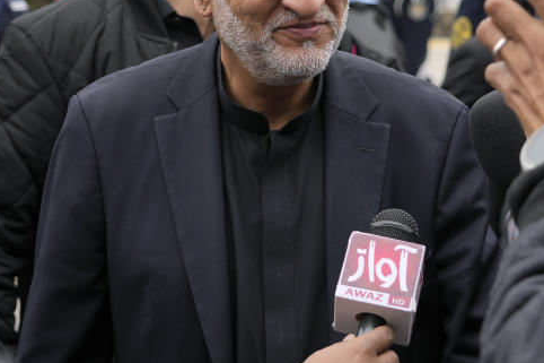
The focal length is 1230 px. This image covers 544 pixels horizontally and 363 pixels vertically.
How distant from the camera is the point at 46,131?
3.72 metres

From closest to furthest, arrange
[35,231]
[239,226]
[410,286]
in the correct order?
[410,286] < [239,226] < [35,231]

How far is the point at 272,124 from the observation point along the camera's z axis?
9.67ft

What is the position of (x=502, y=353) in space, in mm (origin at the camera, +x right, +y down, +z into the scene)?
(319, 237, 1702)

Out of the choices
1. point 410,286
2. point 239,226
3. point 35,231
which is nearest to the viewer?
point 410,286

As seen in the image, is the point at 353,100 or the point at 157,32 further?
the point at 157,32

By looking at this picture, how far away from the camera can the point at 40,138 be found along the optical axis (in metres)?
3.71

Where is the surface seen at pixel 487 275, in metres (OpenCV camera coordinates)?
(0.48, 0.21, 2.73)

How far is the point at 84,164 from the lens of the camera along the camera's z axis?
9.18ft

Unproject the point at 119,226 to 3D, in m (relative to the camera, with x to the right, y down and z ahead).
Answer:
(-0.34, 0.10, 2.76)

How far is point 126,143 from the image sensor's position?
2.84 metres

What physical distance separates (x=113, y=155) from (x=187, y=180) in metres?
0.19

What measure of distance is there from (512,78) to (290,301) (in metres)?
0.94

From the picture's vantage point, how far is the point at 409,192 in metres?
2.77

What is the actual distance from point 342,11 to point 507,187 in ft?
2.34

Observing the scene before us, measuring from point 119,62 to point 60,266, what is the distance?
1214 mm

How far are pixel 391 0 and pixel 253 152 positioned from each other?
662 centimetres

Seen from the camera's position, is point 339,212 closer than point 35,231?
Yes

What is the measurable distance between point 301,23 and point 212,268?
647 mm

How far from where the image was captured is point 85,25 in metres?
3.89

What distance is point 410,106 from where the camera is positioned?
2.86m

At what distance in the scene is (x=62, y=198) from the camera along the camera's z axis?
279 cm

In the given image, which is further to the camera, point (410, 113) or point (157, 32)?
point (157, 32)
